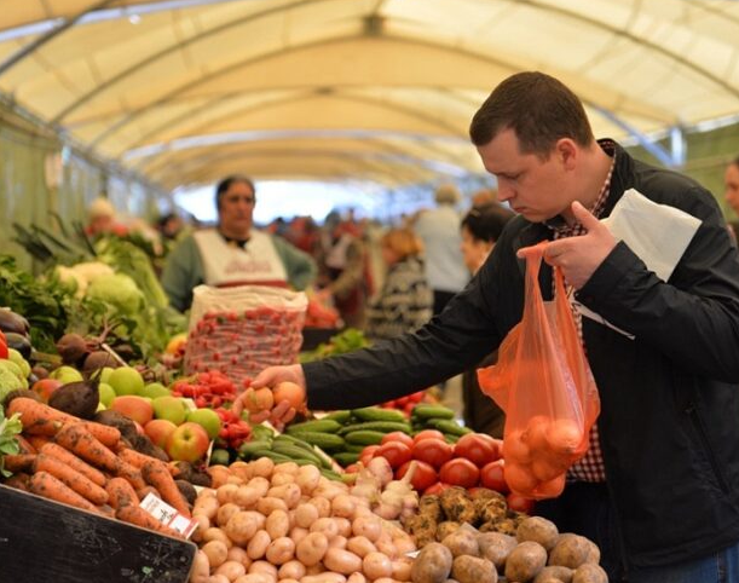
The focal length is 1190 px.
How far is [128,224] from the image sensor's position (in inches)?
569

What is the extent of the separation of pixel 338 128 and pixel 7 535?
24.3 metres

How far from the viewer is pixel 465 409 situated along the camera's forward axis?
207 inches

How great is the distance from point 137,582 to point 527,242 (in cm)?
123

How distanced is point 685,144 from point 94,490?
17008 mm

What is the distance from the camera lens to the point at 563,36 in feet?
53.1

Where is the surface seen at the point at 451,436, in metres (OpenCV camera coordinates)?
(0.31, 0.55, 4.53)

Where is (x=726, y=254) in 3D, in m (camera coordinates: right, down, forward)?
(0.80, -0.08, 2.67)

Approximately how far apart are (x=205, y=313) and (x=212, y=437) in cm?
119

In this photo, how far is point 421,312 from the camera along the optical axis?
8.96 meters

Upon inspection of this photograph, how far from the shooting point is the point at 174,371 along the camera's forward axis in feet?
16.7

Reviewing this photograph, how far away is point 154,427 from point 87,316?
175cm

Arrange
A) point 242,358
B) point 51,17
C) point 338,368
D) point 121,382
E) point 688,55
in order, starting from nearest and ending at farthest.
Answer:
point 338,368
point 121,382
point 242,358
point 51,17
point 688,55

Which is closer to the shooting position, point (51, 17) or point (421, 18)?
point (51, 17)

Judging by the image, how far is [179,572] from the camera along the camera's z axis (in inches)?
102

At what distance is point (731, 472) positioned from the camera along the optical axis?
266 cm

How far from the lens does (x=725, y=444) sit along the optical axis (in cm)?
267

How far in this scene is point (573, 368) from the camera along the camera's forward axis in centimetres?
278

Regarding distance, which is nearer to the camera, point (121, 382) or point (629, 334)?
point (629, 334)

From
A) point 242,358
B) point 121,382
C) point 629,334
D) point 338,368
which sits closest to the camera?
point 629,334

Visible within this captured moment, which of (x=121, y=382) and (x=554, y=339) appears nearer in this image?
(x=554, y=339)

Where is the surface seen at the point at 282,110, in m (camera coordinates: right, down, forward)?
(-1.85, -3.83, 25.21)

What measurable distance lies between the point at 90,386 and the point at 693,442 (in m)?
1.70
